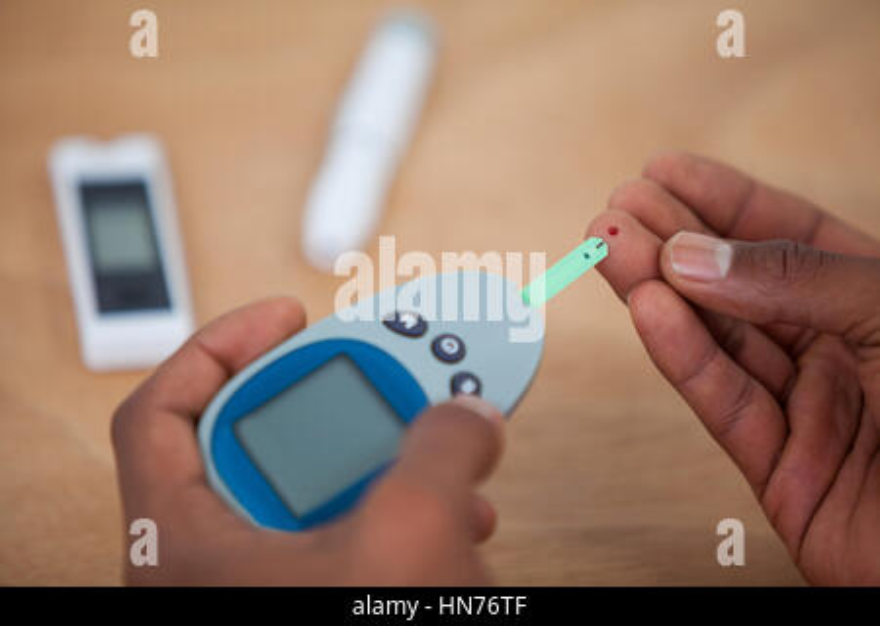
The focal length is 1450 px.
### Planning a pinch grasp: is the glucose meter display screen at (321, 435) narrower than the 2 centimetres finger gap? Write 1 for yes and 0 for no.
0

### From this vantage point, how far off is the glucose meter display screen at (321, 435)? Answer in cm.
37.3 centimetres.

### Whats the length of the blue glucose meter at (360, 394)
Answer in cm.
9.4 centimetres.

